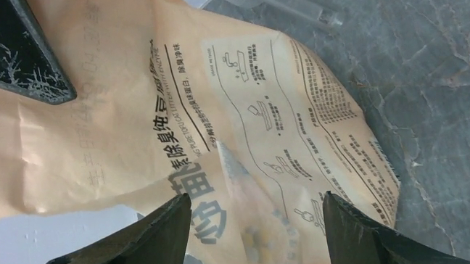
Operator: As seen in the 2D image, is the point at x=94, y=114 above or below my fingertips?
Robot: above
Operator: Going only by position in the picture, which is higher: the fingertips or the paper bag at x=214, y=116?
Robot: the paper bag at x=214, y=116
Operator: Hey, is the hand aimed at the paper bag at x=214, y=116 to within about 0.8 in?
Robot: no
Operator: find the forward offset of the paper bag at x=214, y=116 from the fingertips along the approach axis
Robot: 3.1 in
